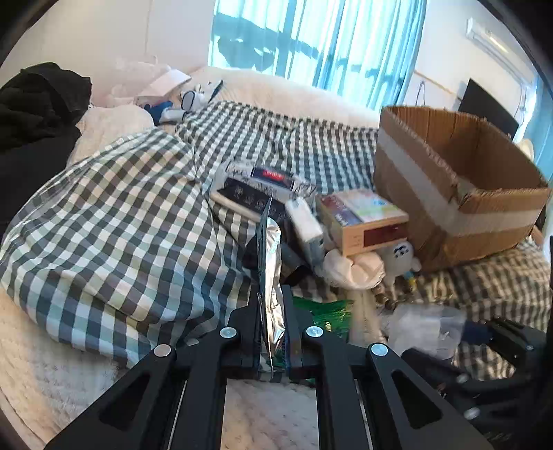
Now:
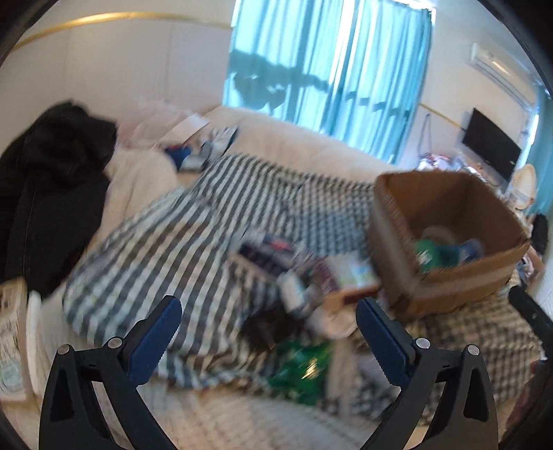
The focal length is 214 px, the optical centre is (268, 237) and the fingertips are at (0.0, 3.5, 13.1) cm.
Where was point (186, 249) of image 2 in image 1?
[153, 182]
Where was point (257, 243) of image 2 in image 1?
[246, 173]
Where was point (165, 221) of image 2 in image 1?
[128, 153]
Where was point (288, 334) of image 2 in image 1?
[294, 285]
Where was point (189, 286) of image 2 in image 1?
[154, 226]
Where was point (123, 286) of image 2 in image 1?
[68, 229]
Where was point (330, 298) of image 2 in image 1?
[350, 231]
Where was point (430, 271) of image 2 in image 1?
[471, 194]
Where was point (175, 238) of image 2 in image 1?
[140, 171]
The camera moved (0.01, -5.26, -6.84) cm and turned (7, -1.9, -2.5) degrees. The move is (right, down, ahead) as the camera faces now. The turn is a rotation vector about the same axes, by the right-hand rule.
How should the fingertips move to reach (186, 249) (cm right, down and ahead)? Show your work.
Same point in image 1: (153, 182)
Lens distortion: too large to triangulate
Depth ≈ 26.5 cm
Right of the camera ≈ -10.7 cm
Down from the camera ≈ 1.5 cm
Offset = (right, down, depth) - fingertips = (-10.7, 1.5, 26.5) - (0.0, 3.5, 13.1) = (-10.7, -2.0, 13.4) cm
Between the fingers? no
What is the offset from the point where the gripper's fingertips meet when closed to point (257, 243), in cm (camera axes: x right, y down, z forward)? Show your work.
Same point in image 1: (246, 173)
Lens distortion: small
With the camera's turn undone = (246, 173) rotated by (-7, 1.9, 2.5) degrees = (256, 200)
Disparity in y = 200 - 243 = -43 px
Pixels from centre = 200 - 237 = -37 px
Depth = (focal length · move down - pixels from centre · move ahead) / disparity = (214 · (-5.26) - (-37) · (-6.84)) / (-43) = (-1125.64 - 253.08) / (-43) = -1378.72 / (-43) = 32.1 cm
Right of the camera = (x - centre x) · depth / focal length = (257 - 268) · 32.1 / 214 = -1.7 cm
Down from the camera = (y - centre y) · depth / focal length = (243 - 237) · 32.1 / 214 = 0.9 cm
Offset = (right, down, depth) - fingertips = (-1.7, 0.9, 32.1) - (0.0, 3.5, 13.1) = (-1.7, -2.6, 19.0) cm
Between the fingers? no
